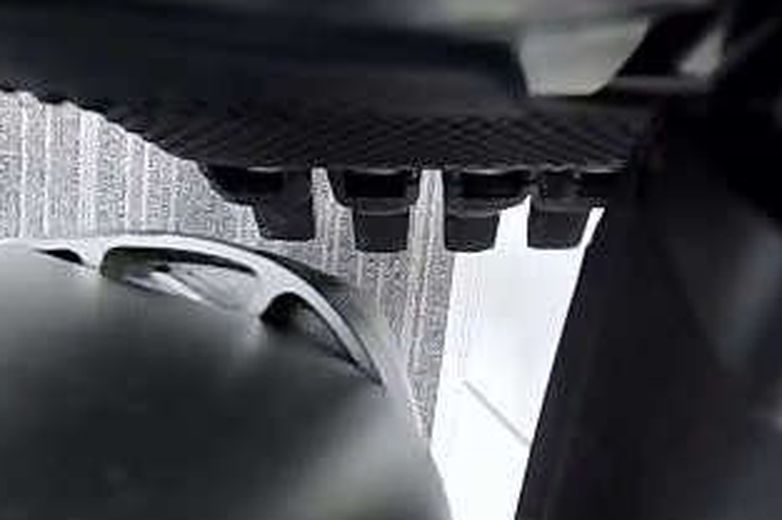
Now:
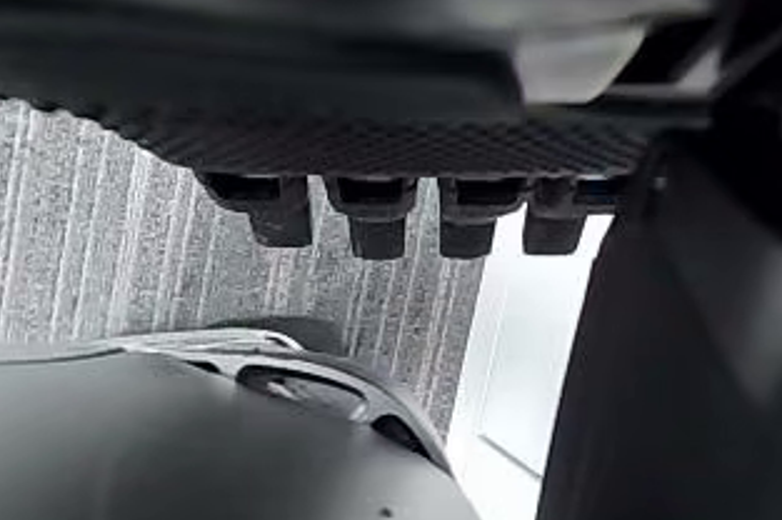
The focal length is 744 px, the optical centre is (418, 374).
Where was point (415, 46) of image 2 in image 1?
on the gripper
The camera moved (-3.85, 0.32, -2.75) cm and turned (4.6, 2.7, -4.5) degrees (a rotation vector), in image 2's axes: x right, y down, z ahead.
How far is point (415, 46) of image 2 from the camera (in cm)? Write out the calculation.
Same point in image 1: it moves with the camera, so can't triangulate
Estimated depth ≈ 5.8 cm
